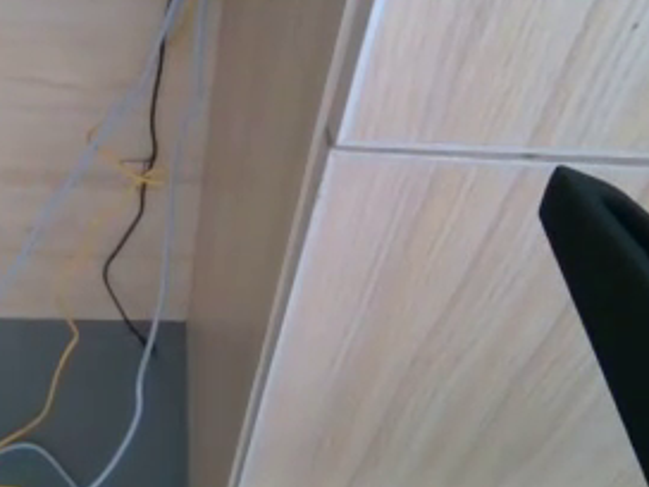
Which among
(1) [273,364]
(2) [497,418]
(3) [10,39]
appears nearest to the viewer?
(1) [273,364]

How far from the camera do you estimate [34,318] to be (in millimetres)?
1216

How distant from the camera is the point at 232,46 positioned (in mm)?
717

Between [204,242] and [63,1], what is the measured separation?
319mm

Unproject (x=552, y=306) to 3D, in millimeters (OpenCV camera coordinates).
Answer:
(118, 34, 458)

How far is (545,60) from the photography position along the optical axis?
0.329 m

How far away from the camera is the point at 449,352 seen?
1.588ft

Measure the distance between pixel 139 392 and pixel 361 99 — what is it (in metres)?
0.933

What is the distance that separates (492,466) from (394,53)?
385 millimetres

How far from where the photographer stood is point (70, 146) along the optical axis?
0.983 m

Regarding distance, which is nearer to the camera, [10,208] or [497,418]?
[497,418]

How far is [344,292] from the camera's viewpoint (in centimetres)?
43.0

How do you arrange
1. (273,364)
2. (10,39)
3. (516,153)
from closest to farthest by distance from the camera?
(516,153), (273,364), (10,39)

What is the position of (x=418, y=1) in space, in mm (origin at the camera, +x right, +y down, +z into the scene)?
(33, -86, 299)

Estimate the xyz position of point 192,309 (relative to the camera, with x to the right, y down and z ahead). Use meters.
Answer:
(-0.186, 0.095, 1.124)

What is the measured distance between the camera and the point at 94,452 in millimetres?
1107

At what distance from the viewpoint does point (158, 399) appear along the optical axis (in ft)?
3.853

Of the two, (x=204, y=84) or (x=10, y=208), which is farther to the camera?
(x=10, y=208)

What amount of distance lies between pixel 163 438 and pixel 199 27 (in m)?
0.589

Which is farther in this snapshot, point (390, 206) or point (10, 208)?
point (10, 208)

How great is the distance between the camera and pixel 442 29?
31.0 centimetres

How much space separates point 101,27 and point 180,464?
61.0cm

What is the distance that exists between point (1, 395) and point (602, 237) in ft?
3.764
